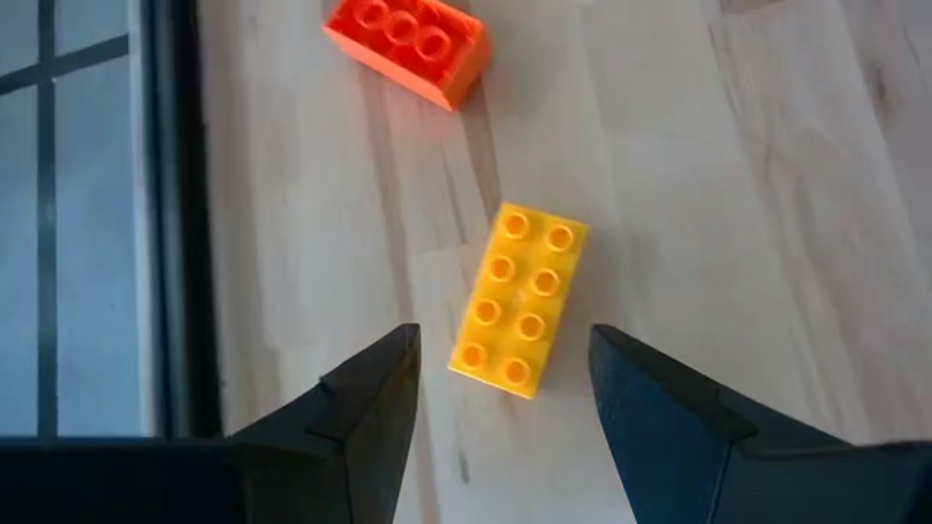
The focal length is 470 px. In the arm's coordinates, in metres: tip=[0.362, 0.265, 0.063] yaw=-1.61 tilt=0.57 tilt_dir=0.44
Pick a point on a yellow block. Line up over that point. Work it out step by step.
Yellow block: at (517, 297)
Spot straight below the gripper: (545, 345)
Offset right in the picture ≈ -0.009 m
Offset up in the picture ≈ 0.017 m
Picture right, in the arm's axes = (cos(yaw), sin(yaw)) = (cos(-1.61), sin(-1.61)) = (-0.039, -0.999)
Picture up, in the arm's axes = (-sin(yaw), cos(yaw)) = (0.999, -0.039)
Move = offset right × picture right + offset up × picture up = -0.009 × (-0.039, -0.999) + 0.017 × (0.999, -0.039) = (0.017, 0.008) m
Goal = tip + move = (0.362, 0.265) + (0.017, 0.008) = (0.379, 0.273) m
Distance to move = √(0.017² + 0.008²) = 0.019 m
Lined up before the move (within 0.02 m)? 0.019 < 0.02, so yes
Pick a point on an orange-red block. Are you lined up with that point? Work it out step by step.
Orange-red block: at (409, 45)
Spot straight below the gripper: (545, 345)
Offset right in the picture ≈ -0.051 m
Offset up in the picture ≈ 0.121 m
Picture right, in the arm's axes = (cos(yaw), sin(yaw)) = (cos(-1.61), sin(-1.61)) = (-0.039, -0.999)
Picture up, in the arm's axes = (-sin(yaw), cos(yaw)) = (0.999, -0.039)
Move = offset right × picture right + offset up × picture up = -0.051 × (-0.039, -0.999) + 0.121 × (0.999, -0.039) = (0.123, 0.046) m
Goal = tip + move = (0.362, 0.265) + (0.123, 0.046) = (0.485, 0.311) m
Distance to move = √(0.123² + 0.046²) = 0.131 m
Lined up (within 0.02 m)? 0.131 ≥ 0.02, so no
